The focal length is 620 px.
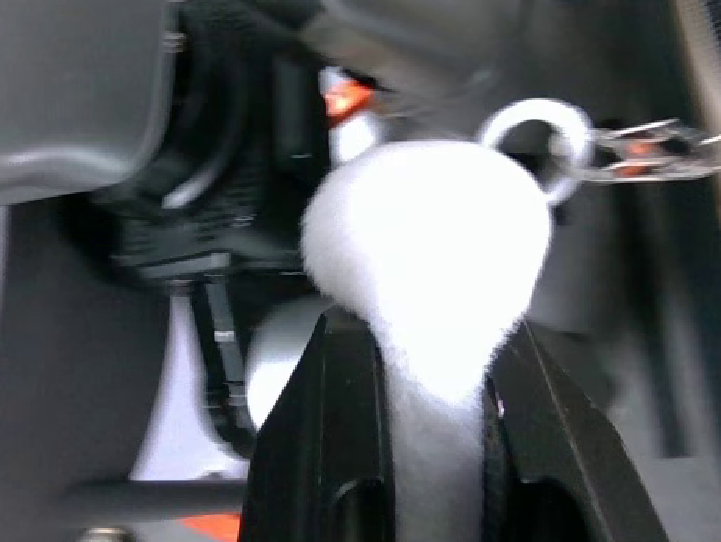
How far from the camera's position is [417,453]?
71 millimetres

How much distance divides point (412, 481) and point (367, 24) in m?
0.280

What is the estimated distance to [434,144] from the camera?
8.7cm

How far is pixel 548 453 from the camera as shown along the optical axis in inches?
2.51

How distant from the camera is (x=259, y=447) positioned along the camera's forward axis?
0.067 meters

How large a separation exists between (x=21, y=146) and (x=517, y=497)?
13.7cm

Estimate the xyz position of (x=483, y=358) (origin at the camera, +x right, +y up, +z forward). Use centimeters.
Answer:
(1.4, -1.0, 7.2)

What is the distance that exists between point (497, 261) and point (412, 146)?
2.2 cm

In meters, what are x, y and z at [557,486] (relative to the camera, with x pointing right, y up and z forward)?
(0.020, -0.021, 0.062)

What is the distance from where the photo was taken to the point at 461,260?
75mm

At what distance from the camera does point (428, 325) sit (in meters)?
0.072

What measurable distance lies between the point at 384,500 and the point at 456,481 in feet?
0.044

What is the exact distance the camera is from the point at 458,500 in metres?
0.071

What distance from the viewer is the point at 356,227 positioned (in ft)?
0.262

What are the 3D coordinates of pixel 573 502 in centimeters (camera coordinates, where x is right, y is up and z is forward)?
(2.1, -2.3, 6.1)

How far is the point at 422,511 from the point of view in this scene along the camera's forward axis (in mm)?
71

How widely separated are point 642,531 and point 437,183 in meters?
0.045
